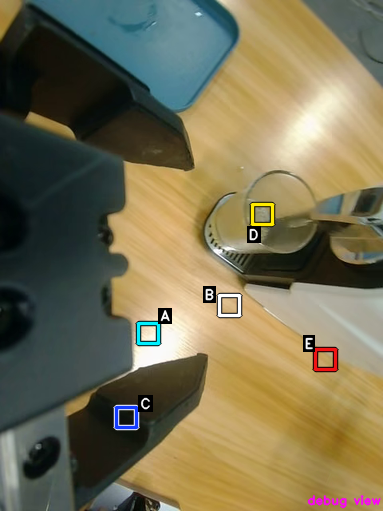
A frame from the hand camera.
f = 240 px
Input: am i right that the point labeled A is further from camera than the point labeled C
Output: Yes
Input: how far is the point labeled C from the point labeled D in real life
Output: About 266 millimetres
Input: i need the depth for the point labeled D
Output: About 288 millimetres
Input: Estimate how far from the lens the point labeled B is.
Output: About 312 millimetres
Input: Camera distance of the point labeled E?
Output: About 347 millimetres
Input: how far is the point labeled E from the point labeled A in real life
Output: About 267 millimetres
